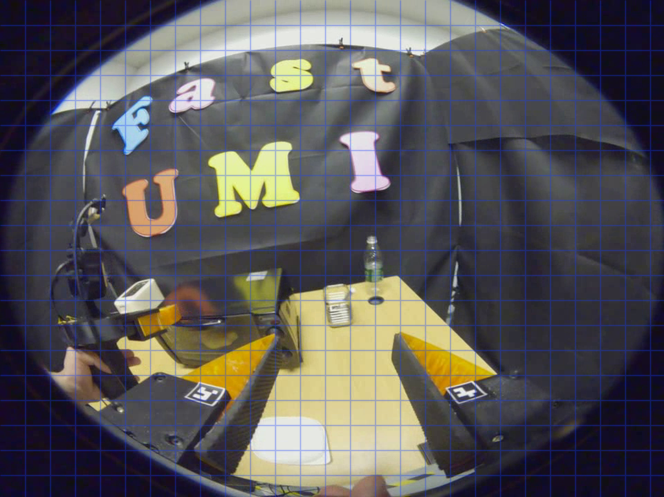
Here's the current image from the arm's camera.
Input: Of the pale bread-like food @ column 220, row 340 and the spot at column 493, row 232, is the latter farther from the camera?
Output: yes
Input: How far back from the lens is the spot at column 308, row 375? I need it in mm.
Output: 412
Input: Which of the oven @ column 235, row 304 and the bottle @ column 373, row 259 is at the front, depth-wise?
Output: oven
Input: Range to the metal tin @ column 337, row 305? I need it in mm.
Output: 600
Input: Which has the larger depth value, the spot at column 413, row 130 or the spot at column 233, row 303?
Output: spot at column 413, row 130
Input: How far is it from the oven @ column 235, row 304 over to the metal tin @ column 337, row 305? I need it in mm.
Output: 289
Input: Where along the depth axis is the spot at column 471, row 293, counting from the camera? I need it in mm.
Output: 921
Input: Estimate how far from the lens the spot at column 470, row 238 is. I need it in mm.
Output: 903
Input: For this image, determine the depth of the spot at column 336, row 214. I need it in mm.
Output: 897
